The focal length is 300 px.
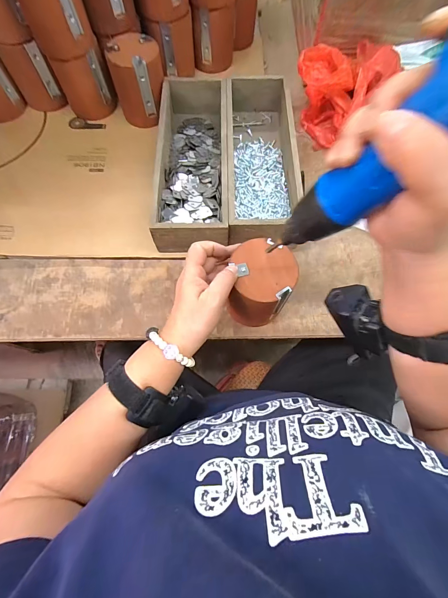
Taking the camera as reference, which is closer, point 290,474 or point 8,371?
point 290,474

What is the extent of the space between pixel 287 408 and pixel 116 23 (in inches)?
22.18

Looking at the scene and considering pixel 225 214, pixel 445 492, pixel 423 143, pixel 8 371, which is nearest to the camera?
pixel 423 143

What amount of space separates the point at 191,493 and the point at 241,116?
552 millimetres

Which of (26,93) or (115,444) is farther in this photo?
(26,93)

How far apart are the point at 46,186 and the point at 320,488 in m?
0.530

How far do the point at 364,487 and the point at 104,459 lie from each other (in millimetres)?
205

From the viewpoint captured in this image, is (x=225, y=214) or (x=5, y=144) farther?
(x=5, y=144)

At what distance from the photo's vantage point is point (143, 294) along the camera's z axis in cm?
42.3

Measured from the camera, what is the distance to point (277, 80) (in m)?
0.473

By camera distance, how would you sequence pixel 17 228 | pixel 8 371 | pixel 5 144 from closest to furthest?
1. pixel 17 228
2. pixel 5 144
3. pixel 8 371

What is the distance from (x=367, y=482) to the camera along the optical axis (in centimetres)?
16.5

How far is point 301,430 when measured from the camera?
21.4cm

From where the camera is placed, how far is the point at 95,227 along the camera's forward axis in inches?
17.88

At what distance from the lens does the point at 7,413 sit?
752 millimetres

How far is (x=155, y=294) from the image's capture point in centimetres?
42.3

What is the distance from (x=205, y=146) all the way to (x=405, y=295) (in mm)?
401

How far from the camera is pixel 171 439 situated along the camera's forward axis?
225mm

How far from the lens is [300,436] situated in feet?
0.682

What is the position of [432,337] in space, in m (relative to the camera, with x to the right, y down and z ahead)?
(0.139, 0.026, 0.198)

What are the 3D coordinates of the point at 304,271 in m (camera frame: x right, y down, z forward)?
(0.120, -0.042, 0.443)

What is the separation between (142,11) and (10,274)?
0.448m

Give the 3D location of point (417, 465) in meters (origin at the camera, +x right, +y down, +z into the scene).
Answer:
(0.119, 0.103, 0.183)
